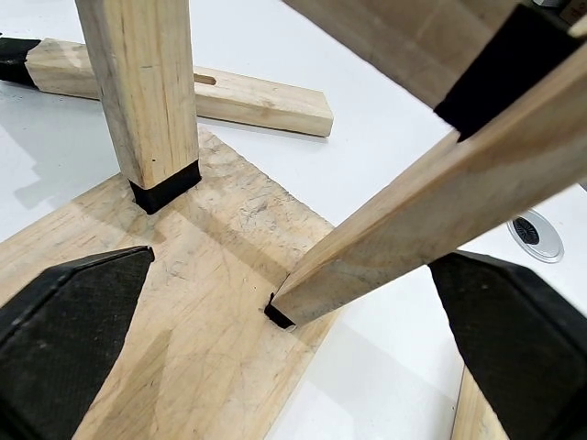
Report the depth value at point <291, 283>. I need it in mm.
114 mm.

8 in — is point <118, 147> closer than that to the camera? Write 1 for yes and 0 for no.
1

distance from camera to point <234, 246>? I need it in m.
0.161 m.

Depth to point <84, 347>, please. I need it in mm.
67 mm.

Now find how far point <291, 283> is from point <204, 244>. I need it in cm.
6.7 cm.

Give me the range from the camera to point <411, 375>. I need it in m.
0.157 m.

